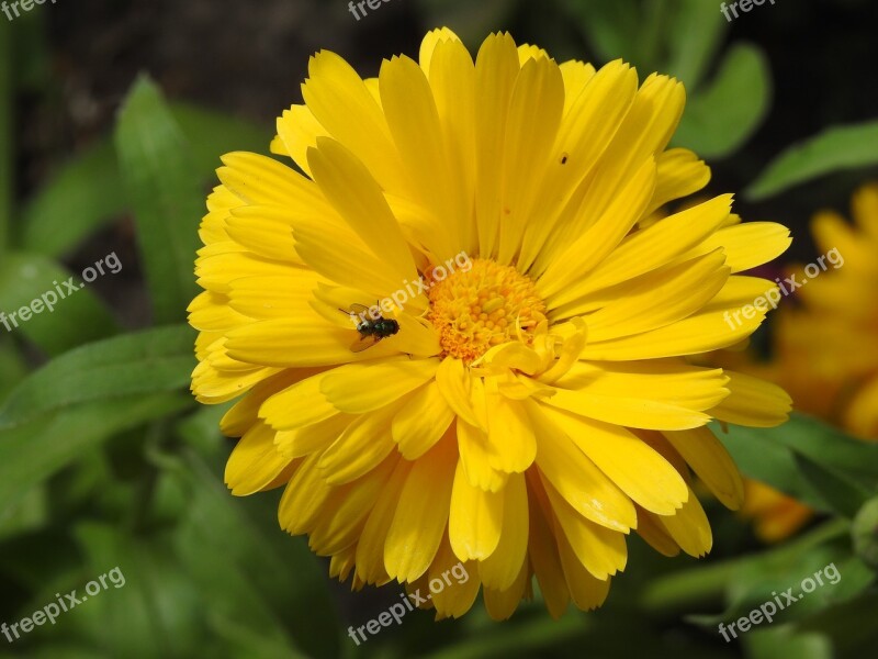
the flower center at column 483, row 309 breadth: 13 mm.
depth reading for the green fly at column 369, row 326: 140 mm.
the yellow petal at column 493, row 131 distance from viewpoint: 146 mm.
